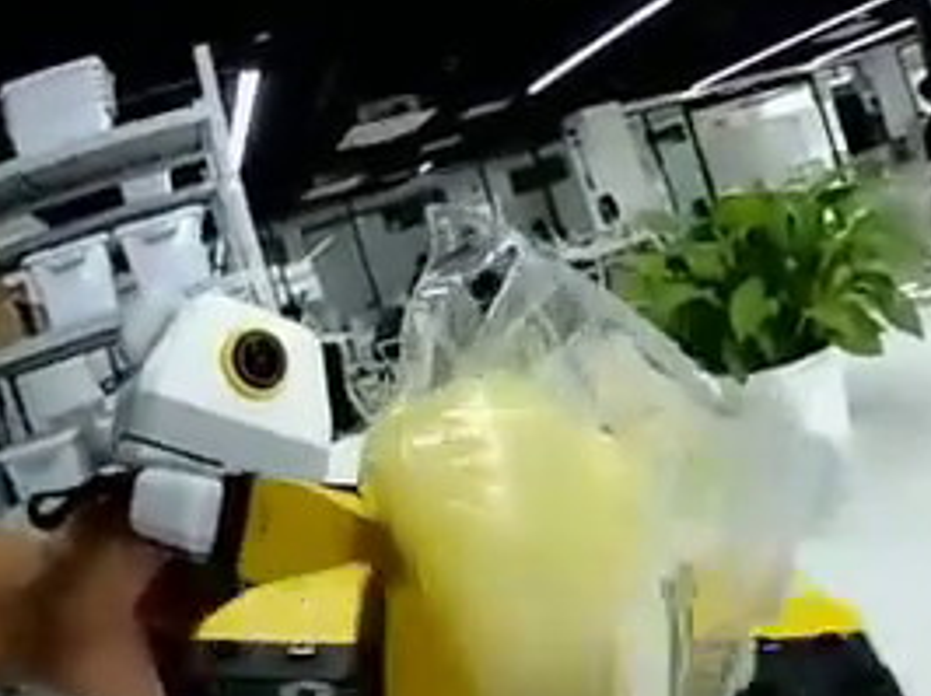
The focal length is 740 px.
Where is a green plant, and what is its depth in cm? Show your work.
Pixel: (778, 278)
Edges: (758, 194), (790, 362)
Size in the image = √((790 - 758)² + (362 - 194)²) = 171 px
Physical size ≈ 18.3 cm
Depth = focal length × physical size / size in the image = 740 × 18.3 / 171 = 79.2 cm
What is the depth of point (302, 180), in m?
5.306
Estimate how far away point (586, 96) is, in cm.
566.8
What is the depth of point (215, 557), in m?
0.163
